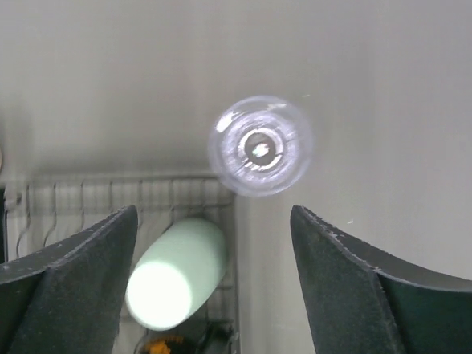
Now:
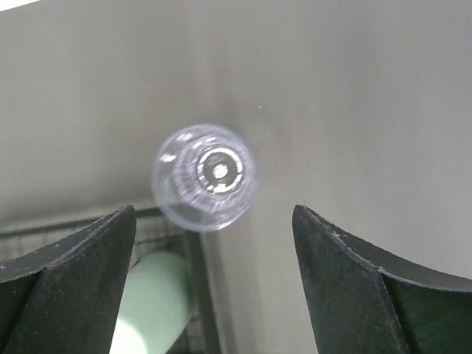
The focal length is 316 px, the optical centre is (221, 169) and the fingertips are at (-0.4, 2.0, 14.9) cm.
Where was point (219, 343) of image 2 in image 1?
[238, 314]
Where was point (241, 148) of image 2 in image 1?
[287, 129]
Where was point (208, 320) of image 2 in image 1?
[236, 289]
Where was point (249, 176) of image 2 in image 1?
[290, 157]
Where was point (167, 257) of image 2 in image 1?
[201, 224]
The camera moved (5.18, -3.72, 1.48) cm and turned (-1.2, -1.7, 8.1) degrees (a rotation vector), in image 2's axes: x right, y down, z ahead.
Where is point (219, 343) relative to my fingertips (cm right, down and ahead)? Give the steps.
Match in image 1: (238, 314)
Lens distortion: small
Corrected for the turn = (238, 314) rotated by (1.2, 1.7, -8.1) degrees = (267, 302)
Disparity in x = 267 − 219 = 48 px
Pixels from centre = 267 − 221 = 46 px
Depth = (focal length × move right − pixels from centre × move ahead) / disparity = (316 × 5.18 − 46 × 1.48) / 48 = (1636.88 − 68.08) / 48 = 1568.8 / 48 = 32.7 cm
Right of the camera ≈ -0.2 cm
Down from the camera ≈ 18.2 cm
From the fingertips = (right, down, depth) − fingertips = (-0.2, 18.2, 32.7) − (-0.4, 2.0, 14.9) = (0.2, 16.2, 17.8) cm
Between the fingers? no
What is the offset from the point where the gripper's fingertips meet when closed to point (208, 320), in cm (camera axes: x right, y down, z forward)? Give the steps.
Match in image 1: (236, 289)
Lens distortion: small
Corrected for the turn = (236, 289) rotated by (1.2, 1.7, -8.1) degrees = (261, 278)
Disparity in x = 261 − 208 = 53 px
Pixels from centre = 261 − 221 = 40 px
Depth = (focal length × move right − pixels from centre × move ahead) / disparity = (316 × 5.18 − 40 × 1.48) / 53 = (1636.88 − 59.2) / 53 = 1577.68 / 53 = 29.8 cm
Right of the camera ≈ -1.2 cm
Down from the camera ≈ 14.4 cm
From the fingertips = (right, down, depth) − fingertips = (-1.2, 14.4, 29.8) − (-0.4, 2.0, 14.9) = (-0.8, 12.4, 14.9) cm
Between the fingers? no
